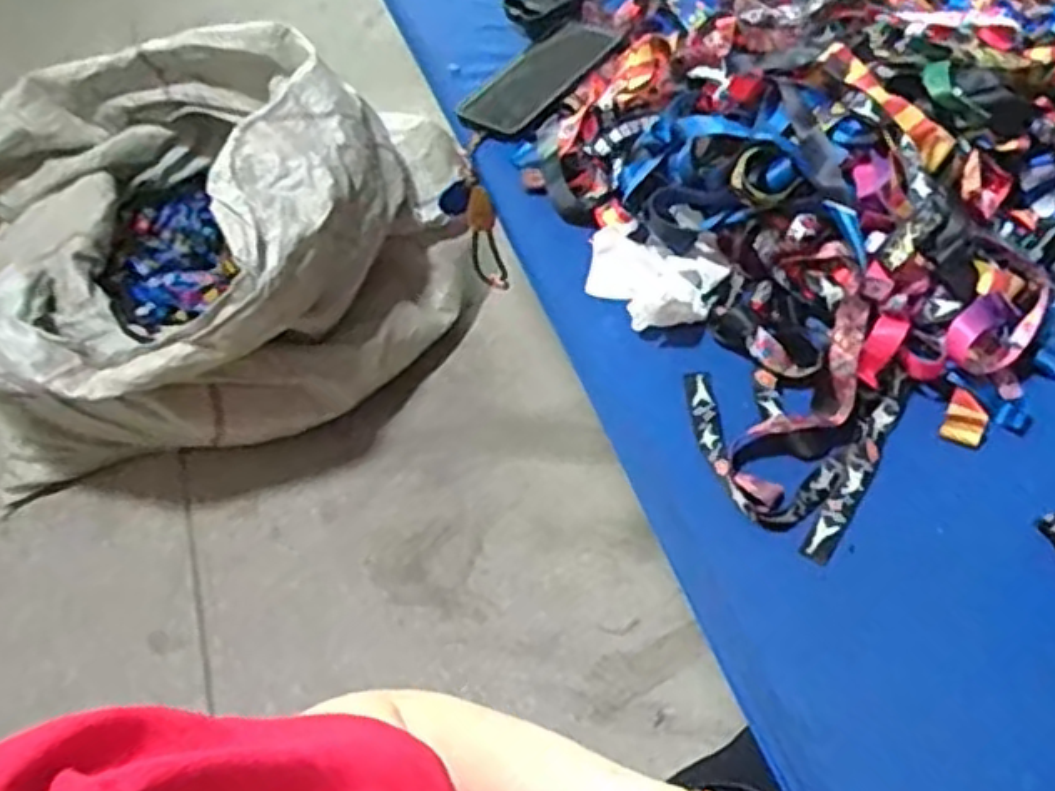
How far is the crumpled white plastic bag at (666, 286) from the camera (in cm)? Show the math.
Edge pixels: (587, 273), (729, 273)
Physical size ≈ 10.6 cm
Size in pixels = 729 - 587 = 142 px
Focal length ≈ 950 px
Depth = focal length * physical size / size in pixels = 950 * 10.6 / 142 = 70.9 cm
